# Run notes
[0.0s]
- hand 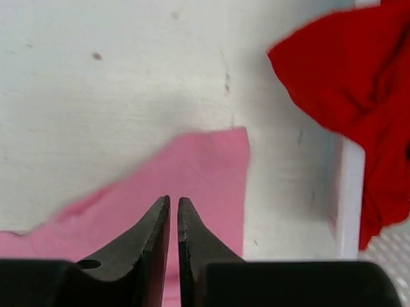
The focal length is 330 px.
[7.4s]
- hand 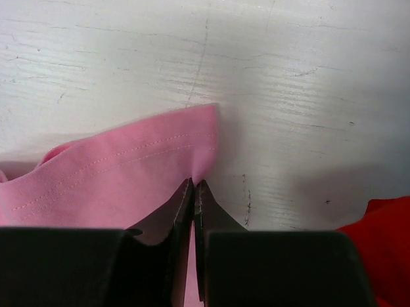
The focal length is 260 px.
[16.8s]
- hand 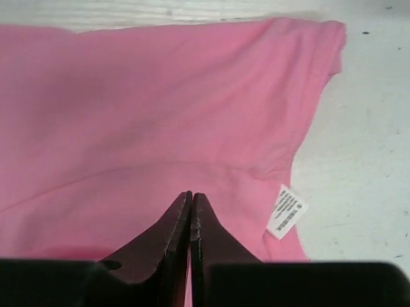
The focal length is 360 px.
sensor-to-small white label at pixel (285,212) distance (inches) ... 9.5
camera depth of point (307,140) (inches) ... 9.3
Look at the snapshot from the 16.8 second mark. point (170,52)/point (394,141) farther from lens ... point (394,141)
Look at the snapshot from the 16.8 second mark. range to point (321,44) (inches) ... 8.8
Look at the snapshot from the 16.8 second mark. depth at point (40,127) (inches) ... 7.9
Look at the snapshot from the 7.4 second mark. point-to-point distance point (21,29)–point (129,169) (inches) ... 3.7
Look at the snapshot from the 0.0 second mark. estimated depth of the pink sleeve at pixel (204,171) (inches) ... 11.6
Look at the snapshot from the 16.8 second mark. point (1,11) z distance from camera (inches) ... 7.2
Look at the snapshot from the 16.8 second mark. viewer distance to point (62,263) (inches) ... 1.4
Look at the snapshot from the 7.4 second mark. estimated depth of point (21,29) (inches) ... 5.4
